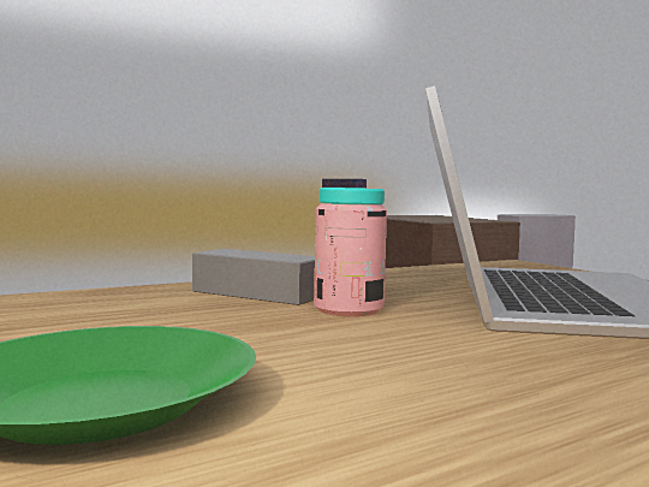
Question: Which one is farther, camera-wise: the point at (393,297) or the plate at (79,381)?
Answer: The point at (393,297).

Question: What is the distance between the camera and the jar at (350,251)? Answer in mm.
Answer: 525 millimeters.

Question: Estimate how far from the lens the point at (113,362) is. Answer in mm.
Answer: 375 millimeters.

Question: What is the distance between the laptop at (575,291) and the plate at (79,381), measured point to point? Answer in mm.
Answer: 484 millimeters.

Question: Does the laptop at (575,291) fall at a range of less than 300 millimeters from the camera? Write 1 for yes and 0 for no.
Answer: 0

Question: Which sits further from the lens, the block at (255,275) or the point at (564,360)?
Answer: The block at (255,275).

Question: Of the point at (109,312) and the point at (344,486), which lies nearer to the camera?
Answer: The point at (344,486).

